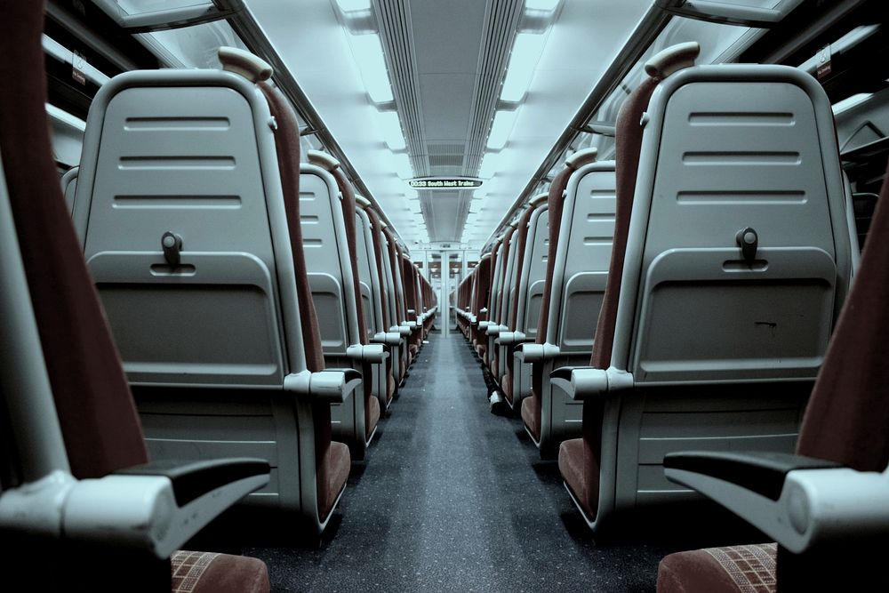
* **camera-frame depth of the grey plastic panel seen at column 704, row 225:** 115.7 cm
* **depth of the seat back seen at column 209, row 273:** 117.4 cm
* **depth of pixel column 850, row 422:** 61.6 cm
